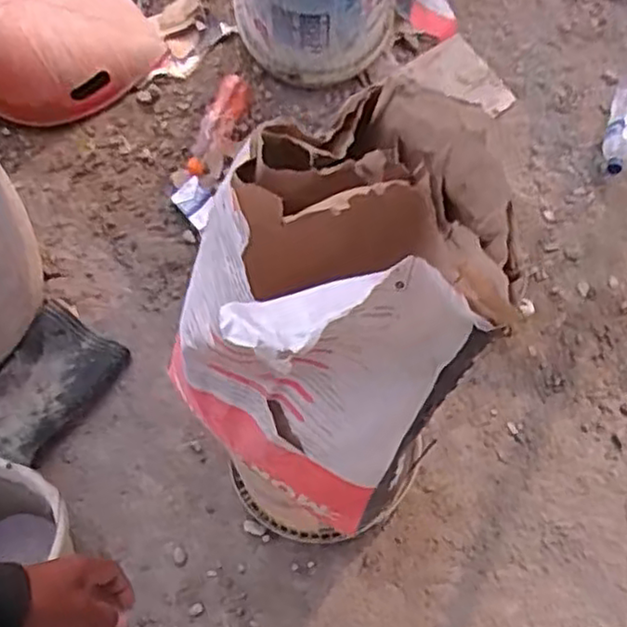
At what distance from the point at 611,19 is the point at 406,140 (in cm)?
122.7

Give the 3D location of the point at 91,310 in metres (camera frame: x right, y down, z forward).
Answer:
(-0.431, 0.007, 1.370)

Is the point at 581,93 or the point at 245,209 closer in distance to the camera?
the point at 245,209

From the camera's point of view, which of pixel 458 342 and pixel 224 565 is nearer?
pixel 458 342

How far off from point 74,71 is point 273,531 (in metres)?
0.992

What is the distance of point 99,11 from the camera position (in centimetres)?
155.3

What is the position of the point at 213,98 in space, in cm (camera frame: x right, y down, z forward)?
(-19.3, -39.8, 144.9)

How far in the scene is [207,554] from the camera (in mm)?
1180

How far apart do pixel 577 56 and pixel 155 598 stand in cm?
141.0

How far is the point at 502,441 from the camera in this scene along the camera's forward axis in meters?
1.257

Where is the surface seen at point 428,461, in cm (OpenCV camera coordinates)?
(21.6, 28.0, 123.4)

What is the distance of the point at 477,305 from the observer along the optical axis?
54.1cm

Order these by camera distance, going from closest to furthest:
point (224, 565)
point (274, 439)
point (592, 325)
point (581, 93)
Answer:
point (274, 439) → point (224, 565) → point (592, 325) → point (581, 93)

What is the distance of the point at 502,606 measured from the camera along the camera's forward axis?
1139mm

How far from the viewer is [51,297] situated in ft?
4.492

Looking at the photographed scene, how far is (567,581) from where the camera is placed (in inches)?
46.09

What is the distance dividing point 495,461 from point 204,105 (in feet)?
2.980

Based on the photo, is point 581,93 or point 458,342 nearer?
point 458,342

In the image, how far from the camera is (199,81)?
5.003 feet

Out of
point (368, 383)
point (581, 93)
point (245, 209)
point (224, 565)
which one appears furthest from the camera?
point (581, 93)

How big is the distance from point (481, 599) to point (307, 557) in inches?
12.70

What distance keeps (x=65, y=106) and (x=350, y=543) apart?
40.92 inches

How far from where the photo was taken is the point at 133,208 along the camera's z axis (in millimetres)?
1461
